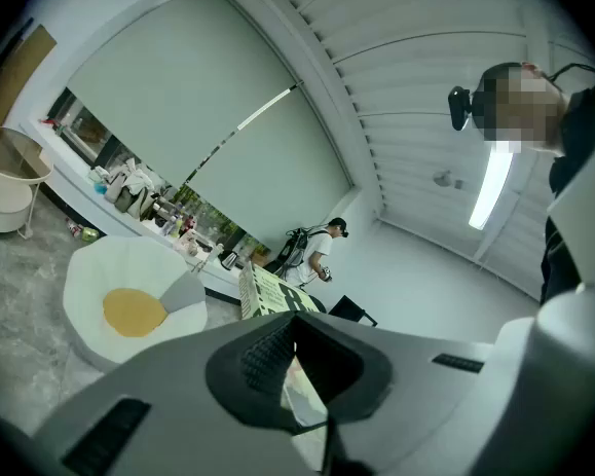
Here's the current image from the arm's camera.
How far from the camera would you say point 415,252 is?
2.42 m

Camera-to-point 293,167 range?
1.80 m

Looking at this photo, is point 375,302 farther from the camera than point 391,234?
no

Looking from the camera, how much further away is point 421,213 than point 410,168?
0.49 m

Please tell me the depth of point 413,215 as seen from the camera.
2.48 m

